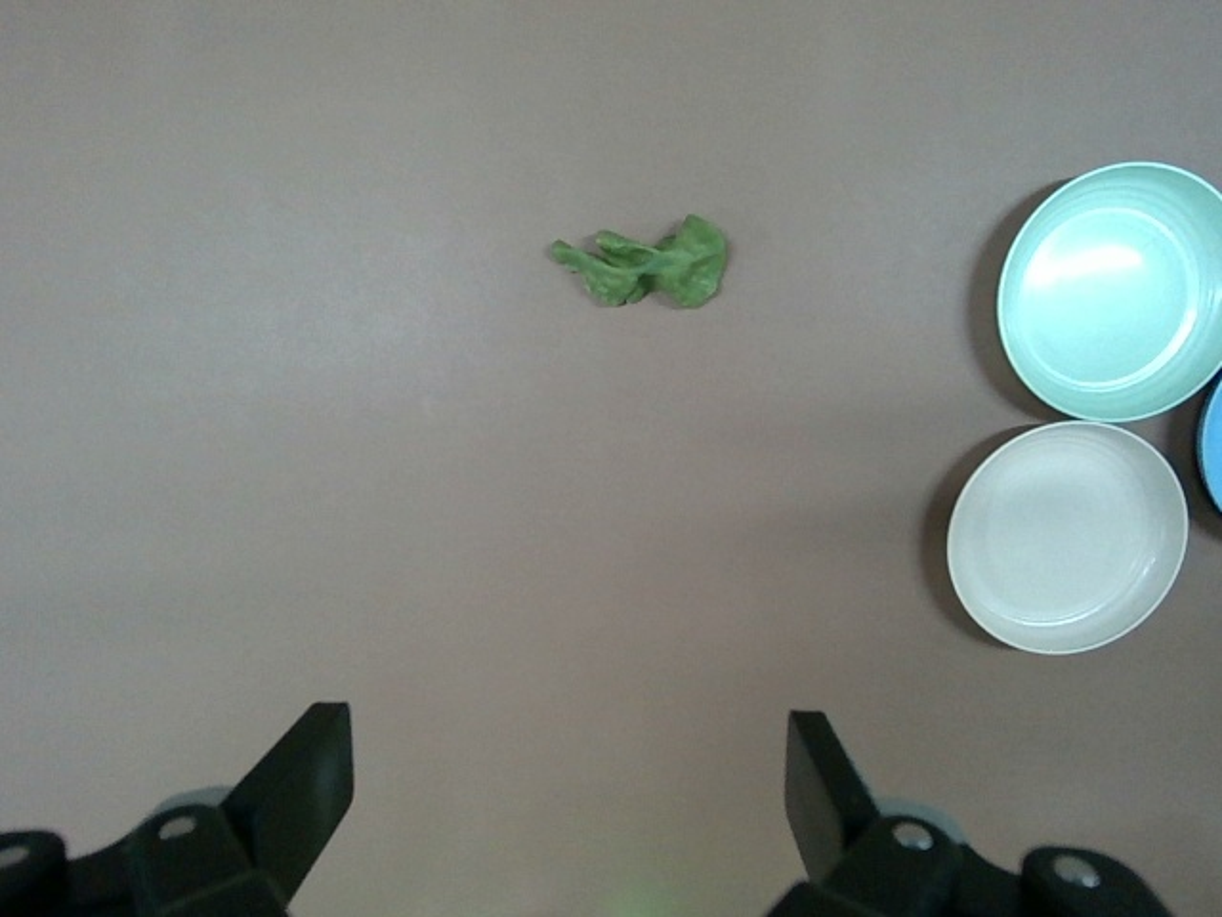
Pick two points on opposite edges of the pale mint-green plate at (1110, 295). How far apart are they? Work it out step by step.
Actual size ~ 19.6 cm
Edges: (1110, 167), (1110, 421)
Size in the image = 421 - 167 = 254 px
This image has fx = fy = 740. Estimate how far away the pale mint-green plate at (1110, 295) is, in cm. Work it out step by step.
Distance = focal length * actual size / size in the image = 740 * 19.6 / 254 = 57.1 cm
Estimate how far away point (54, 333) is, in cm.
59.9
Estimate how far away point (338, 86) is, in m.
0.569
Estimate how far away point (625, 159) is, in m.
0.579
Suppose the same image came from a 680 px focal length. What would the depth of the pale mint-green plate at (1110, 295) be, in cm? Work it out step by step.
Distance = focal length * actual size / size in the image = 680 * 19.6 / 254 = 52.5 cm
